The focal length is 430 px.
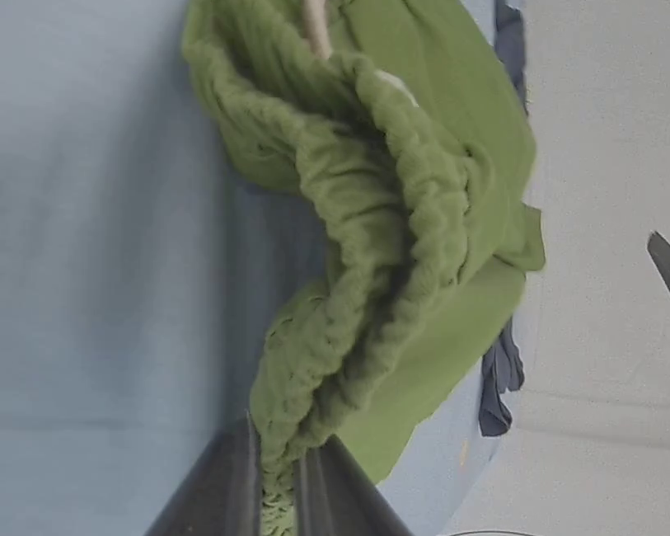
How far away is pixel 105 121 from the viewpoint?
81 mm

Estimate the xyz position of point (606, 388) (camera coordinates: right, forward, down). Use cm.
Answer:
(54.4, 78.9, 25.1)

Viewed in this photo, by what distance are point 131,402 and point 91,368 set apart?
0.052ft

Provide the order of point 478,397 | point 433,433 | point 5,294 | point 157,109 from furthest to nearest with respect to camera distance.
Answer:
point 478,397 → point 433,433 → point 157,109 → point 5,294

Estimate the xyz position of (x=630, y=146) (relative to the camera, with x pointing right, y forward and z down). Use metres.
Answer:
(0.650, 0.817, -0.240)

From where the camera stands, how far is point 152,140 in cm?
9.3

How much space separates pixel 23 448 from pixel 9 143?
62 mm

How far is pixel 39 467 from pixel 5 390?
0.80 inches

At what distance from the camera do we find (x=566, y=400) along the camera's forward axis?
82.3 centimetres

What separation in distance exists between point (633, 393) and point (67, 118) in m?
0.988

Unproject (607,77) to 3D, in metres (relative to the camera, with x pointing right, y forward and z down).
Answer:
(0.647, 0.851, -0.415)

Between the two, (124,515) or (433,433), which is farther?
(433,433)

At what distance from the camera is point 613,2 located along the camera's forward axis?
853 millimetres

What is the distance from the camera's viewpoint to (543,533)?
763 millimetres

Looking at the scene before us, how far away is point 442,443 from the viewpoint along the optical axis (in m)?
0.397

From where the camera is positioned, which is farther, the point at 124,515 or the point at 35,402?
the point at 124,515

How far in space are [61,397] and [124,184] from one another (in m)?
0.050

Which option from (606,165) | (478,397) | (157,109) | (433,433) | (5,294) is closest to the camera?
(5,294)

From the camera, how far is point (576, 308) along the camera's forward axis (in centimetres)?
84.0

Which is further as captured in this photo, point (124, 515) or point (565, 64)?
point (565, 64)

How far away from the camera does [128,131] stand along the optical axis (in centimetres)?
8.6

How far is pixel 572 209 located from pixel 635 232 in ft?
0.465

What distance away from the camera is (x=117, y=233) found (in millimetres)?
88
